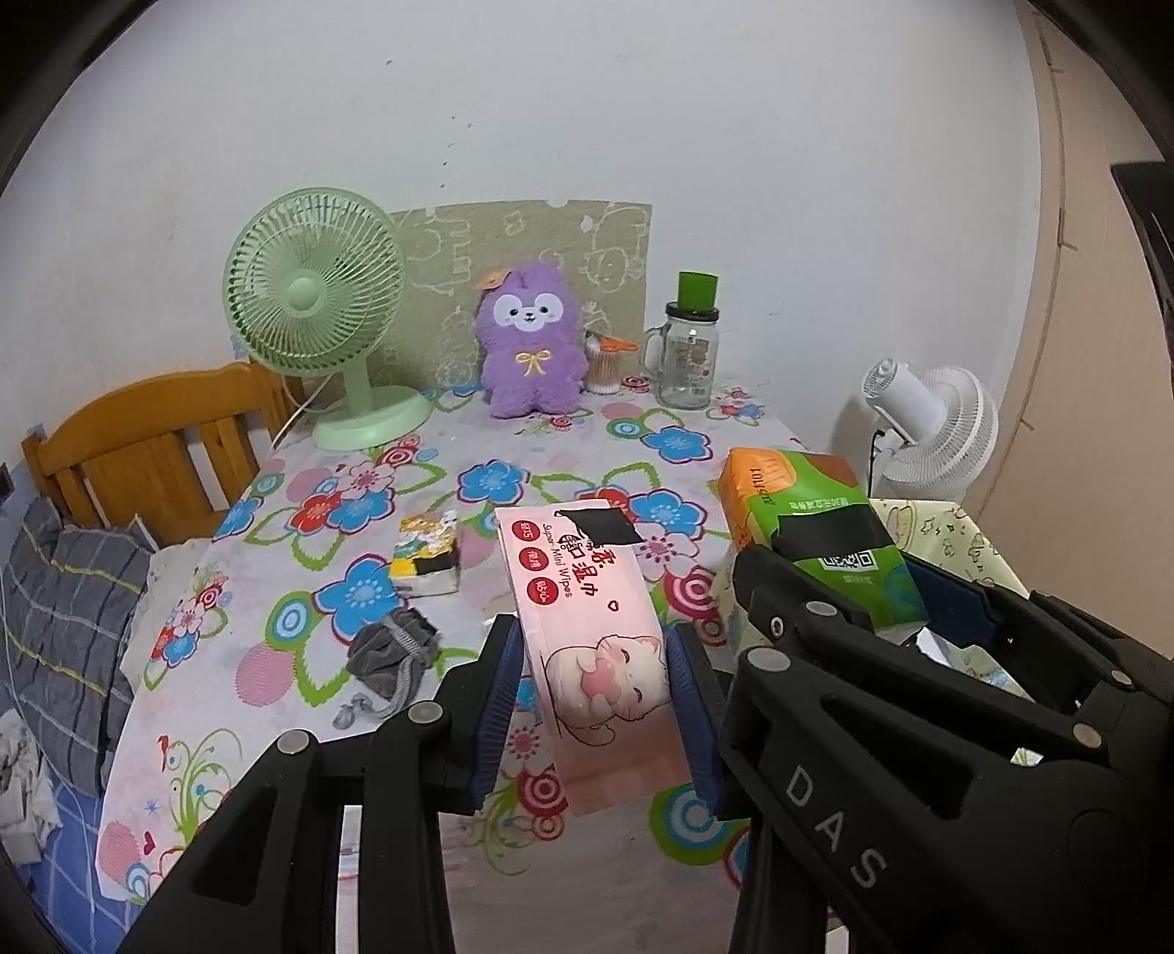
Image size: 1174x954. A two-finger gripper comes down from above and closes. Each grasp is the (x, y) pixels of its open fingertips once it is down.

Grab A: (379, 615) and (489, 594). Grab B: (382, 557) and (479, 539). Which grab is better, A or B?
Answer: B

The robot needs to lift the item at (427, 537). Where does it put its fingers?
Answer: [[388, 564], [472, 556]]

